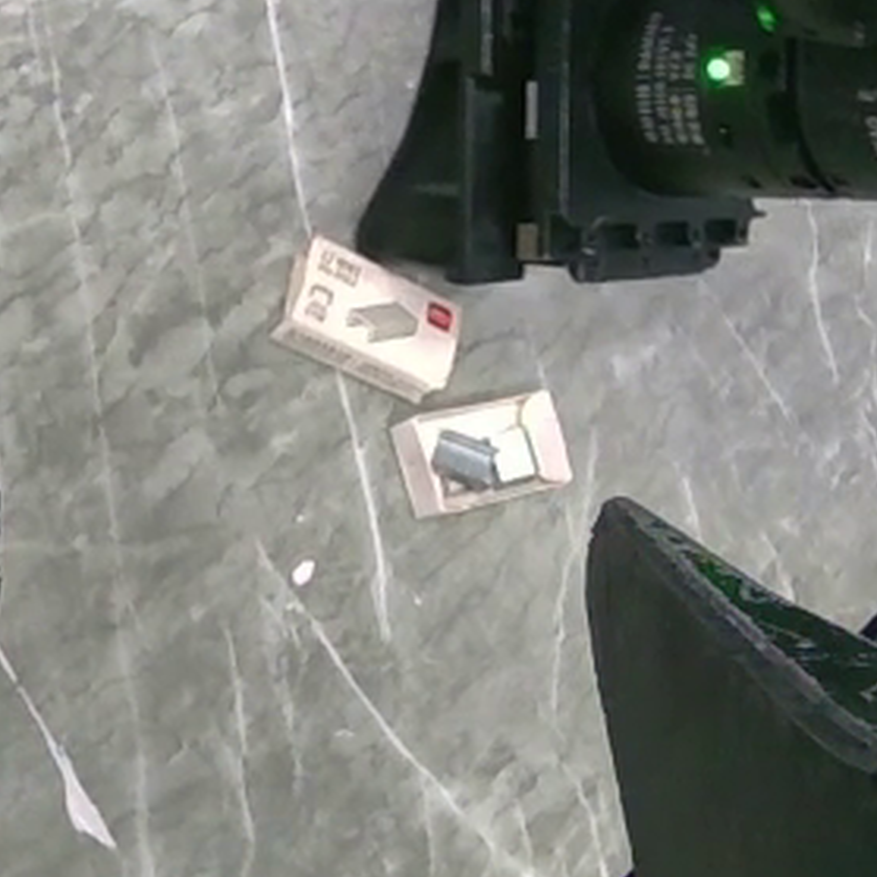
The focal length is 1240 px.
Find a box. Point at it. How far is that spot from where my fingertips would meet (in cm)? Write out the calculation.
Where the fingertips would meet: pixel (289, 519), depth ≈ 14.9 cm
Box: pixel (359, 319), depth ≈ 37.3 cm
Ahead = object depth − fingertip depth = 37.3 − 14.9 = 22.4 cm
Right of the fingertips ≈ 1.2 cm
Down from the fingertips ≈ -3.4 cm
Total distance = √(ahead² + right² + down²) = √(22.4² + 1.2² + (-3.4)²) = 22.7 cm
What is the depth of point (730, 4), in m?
0.27
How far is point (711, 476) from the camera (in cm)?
43.4
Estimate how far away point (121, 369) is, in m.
0.34
